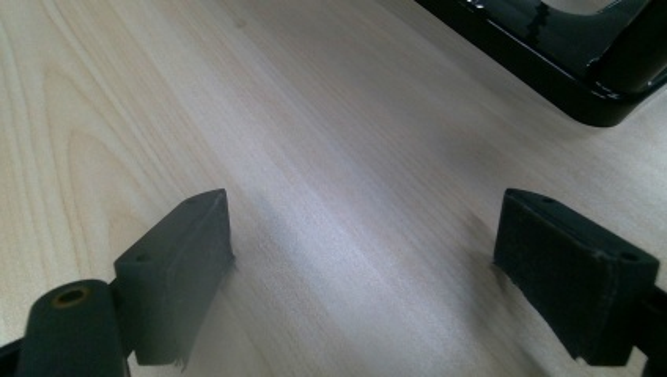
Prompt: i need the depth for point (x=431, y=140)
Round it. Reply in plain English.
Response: Point (x=431, y=140) appears at a camera distance of 12 centimetres.

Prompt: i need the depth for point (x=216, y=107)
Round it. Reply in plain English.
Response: Point (x=216, y=107) appears at a camera distance of 13 centimetres.

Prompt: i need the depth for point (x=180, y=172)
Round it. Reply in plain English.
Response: Point (x=180, y=172) appears at a camera distance of 12 centimetres.

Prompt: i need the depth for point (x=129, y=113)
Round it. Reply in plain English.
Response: Point (x=129, y=113) appears at a camera distance of 13 centimetres.

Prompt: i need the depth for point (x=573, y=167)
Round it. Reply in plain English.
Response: Point (x=573, y=167) appears at a camera distance of 12 centimetres.

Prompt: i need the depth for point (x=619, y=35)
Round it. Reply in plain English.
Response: Point (x=619, y=35) appears at a camera distance of 11 centimetres.

